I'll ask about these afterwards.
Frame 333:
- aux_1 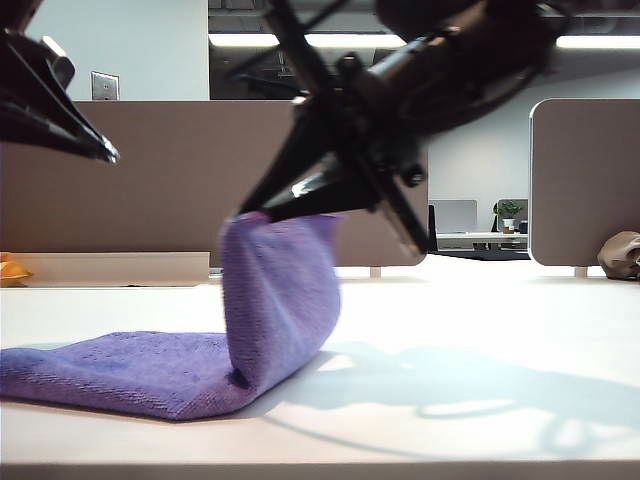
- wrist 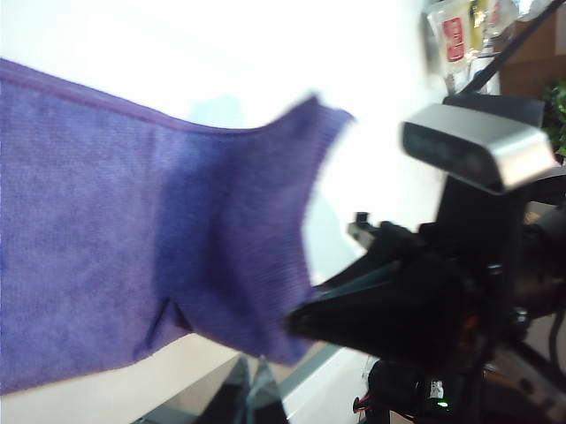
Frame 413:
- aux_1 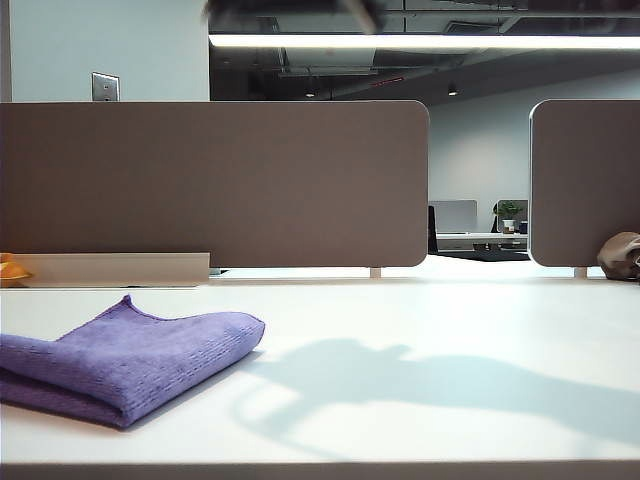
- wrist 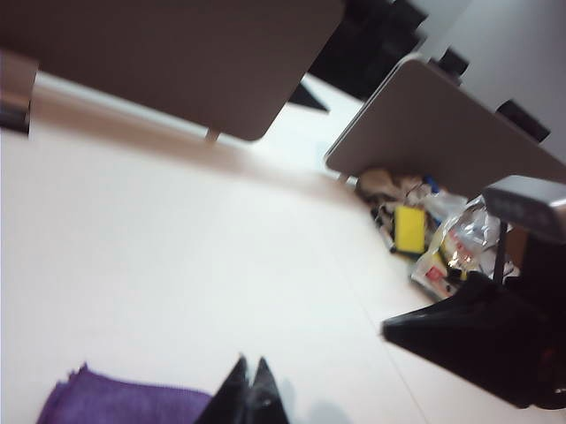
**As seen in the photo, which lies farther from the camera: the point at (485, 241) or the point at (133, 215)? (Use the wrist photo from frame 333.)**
The point at (133, 215)

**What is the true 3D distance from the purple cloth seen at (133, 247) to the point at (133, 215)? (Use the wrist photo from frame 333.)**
1.9 cm

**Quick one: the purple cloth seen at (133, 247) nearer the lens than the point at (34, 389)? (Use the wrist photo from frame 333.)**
No

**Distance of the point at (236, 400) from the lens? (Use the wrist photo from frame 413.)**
8.1 cm

